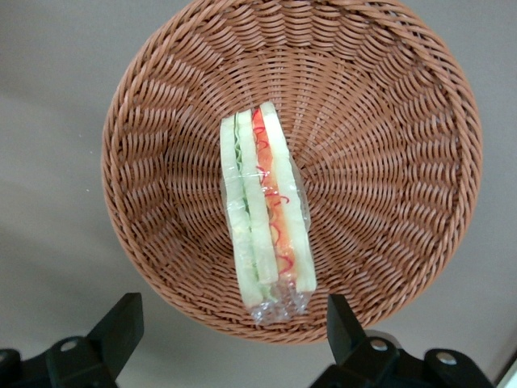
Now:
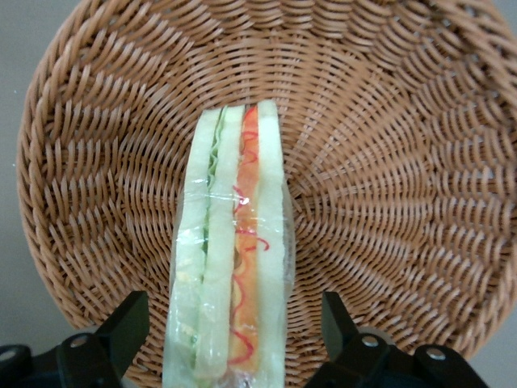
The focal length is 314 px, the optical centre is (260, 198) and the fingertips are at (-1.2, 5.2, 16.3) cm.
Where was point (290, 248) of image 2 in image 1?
[303, 198]
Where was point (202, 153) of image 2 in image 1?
[229, 149]
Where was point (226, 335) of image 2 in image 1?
[274, 257]
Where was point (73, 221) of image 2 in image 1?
[145, 219]
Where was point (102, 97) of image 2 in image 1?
[149, 125]
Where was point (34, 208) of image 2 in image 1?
[120, 213]
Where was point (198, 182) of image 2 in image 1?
[231, 169]
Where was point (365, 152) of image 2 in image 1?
[345, 123]
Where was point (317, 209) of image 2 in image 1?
[319, 173]
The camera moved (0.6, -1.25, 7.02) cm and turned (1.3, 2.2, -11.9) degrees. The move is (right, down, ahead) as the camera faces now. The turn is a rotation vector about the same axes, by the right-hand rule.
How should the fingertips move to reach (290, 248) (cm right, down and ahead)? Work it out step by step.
Match in image 1: (303, 198)
Lens distortion: small
Without the rotation = (303, 198) rotated by (-1.3, -2.2, 11.9) degrees = (289, 213)
Disparity in y = 213 - 248 = -35 px
Pixels from centre = 213 - 198 = 15 px
Depth = (focal length * move down - pixels from centre * move ahead) / disparity = (314 * (-1.25) - 15 * 7.02) / (-35) = (-392.5 - 105.3) / (-35) = -497.8 / (-35) = 14.2 cm
Right of the camera = (x - centre x) * depth / focal length = (290 - 260) * 14.2 / 314 = 1.4 cm
Down from the camera = (y - centre y) * depth / focal length = (248 - 198) * 14.2 / 314 = 2.3 cm
Offset = (right, down, depth) - fingertips = (1.4, 2.3, 14.2) - (-1.2, 5.2, 16.3) = (2.6, -2.9, -2.1) cm
Would the fingertips close on that exact spot? no
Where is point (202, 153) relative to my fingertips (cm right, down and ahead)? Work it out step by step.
Match in image 1: (229, 149)
Lens distortion: small
Without the rotation = (229, 149) rotated by (-1.3, -2.2, 11.9) degrees = (227, 149)
Disparity in x = 227 - 202 = 25 px
Pixels from centre = 227 - 260 = -33 px
Depth = (focal length * move right - pixels from centre * move ahead) / disparity = (314 * 0.6 - (-33) * 7.02) / 25 = (188.4 - (-231.66)) / 25 = 420.06 / 25 = 16.8 cm
Right of the camera = (x - centre x) * depth / focal length = (202 - 260) * 16.8 / 314 = -3.1 cm
Down from the camera = (y - centre y) * depth / focal length = (153 - 198) * 16.8 / 314 = -2.4 cm
Offset = (right, down, depth) - fingertips = (-3.1, -2.4, 16.8) - (-1.2, 5.2, 16.3) = (-1.9, -7.6, 0.5) cm
Would the fingertips close on that exact spot? no
